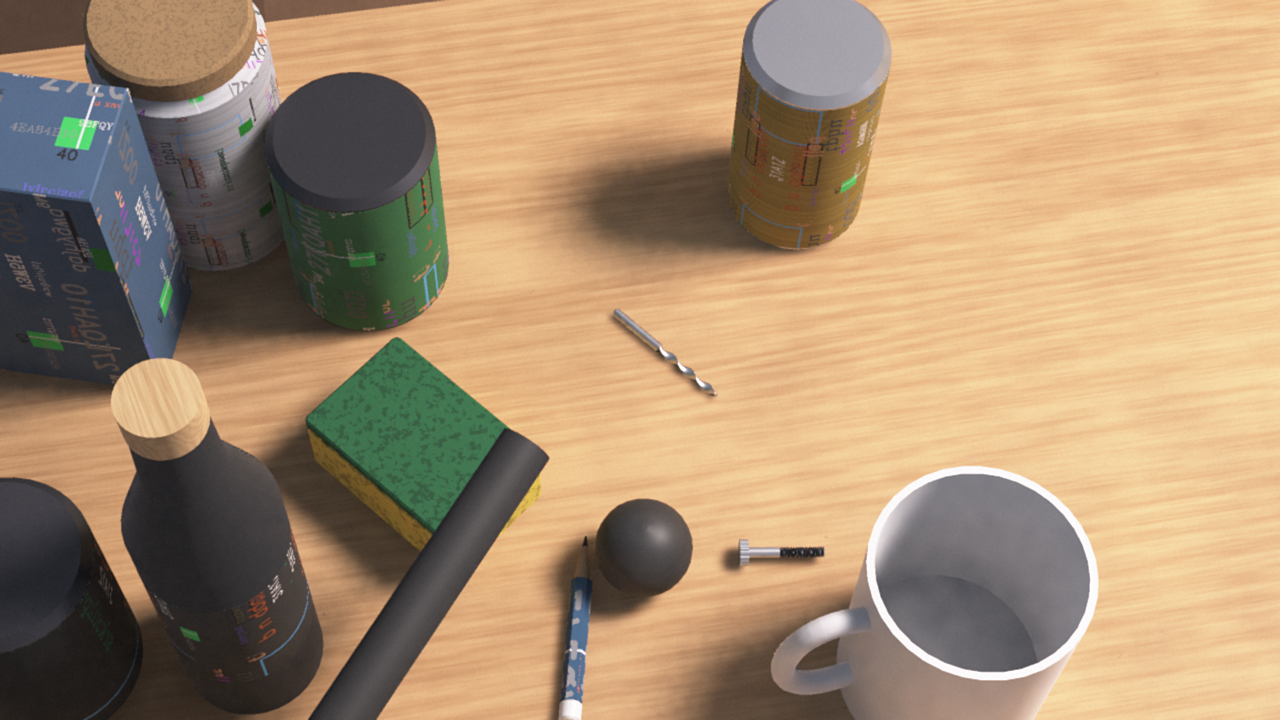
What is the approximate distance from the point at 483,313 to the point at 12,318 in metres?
0.214

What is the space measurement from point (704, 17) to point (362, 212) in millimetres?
267

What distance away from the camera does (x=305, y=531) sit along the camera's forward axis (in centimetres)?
90.7

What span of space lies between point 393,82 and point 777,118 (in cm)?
17.0

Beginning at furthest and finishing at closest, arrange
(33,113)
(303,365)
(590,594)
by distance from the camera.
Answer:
1. (303,365)
2. (590,594)
3. (33,113)

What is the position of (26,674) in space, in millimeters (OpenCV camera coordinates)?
(-237, 122, 787)

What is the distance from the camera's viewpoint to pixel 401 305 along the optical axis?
941 mm

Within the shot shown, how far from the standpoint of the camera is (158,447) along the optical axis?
2.222 ft

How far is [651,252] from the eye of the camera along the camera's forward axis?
983 mm

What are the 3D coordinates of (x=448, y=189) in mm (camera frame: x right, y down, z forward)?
(-94, -84, 998)

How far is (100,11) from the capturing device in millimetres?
859

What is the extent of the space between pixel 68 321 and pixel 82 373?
0.160ft

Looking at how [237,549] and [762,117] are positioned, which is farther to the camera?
[762,117]

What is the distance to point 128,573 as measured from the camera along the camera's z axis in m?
0.895

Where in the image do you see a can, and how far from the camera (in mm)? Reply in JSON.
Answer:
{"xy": [806, 119], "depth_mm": 889}

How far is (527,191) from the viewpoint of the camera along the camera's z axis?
99.9cm

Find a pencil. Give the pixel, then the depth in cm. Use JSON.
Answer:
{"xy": [576, 639], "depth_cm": 87.6}

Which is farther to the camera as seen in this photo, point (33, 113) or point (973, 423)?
point (973, 423)

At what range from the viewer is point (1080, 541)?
798 mm
